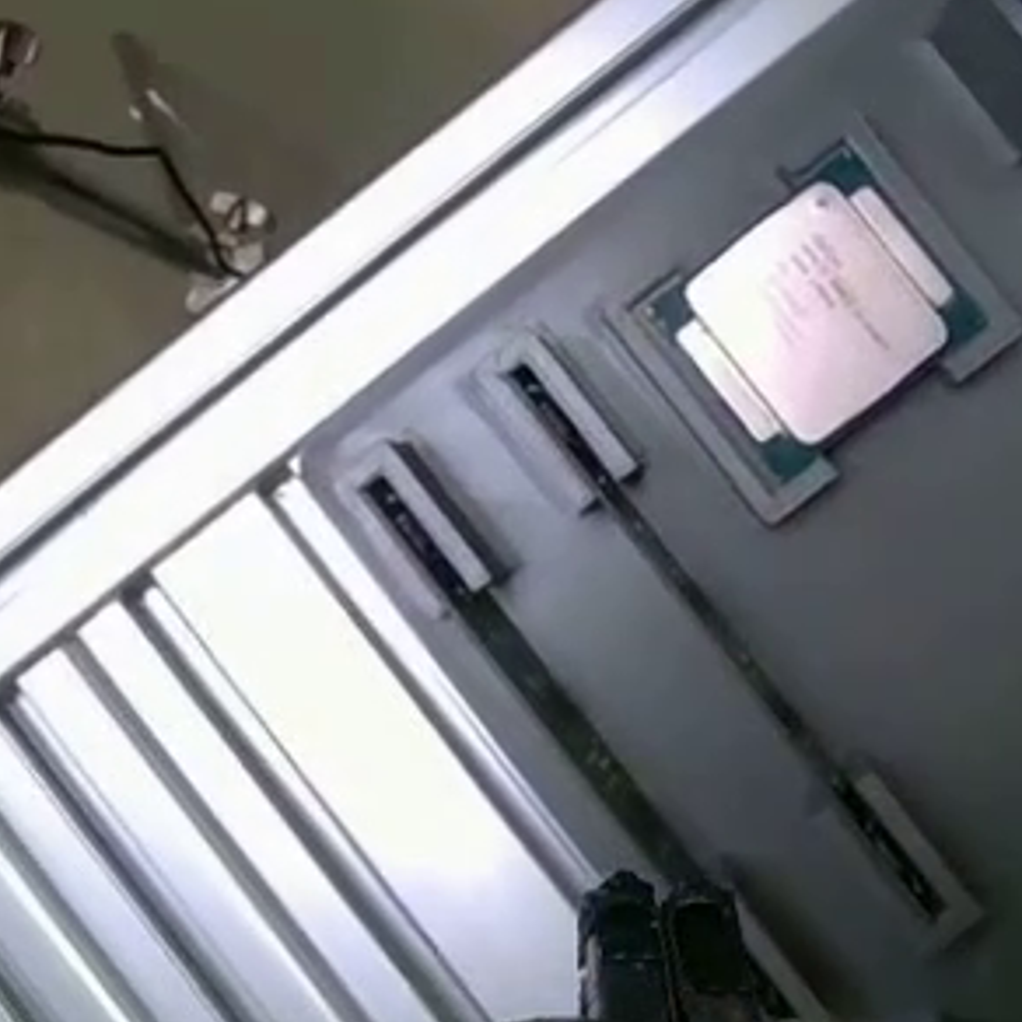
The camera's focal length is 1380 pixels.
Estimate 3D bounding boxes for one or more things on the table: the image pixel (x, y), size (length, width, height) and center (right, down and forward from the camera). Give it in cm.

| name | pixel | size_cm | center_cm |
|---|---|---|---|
| grey plastic holder | [505, 411] | [3.5, 2.0, 2.8] | [0.9, -1.6, 28.3] |

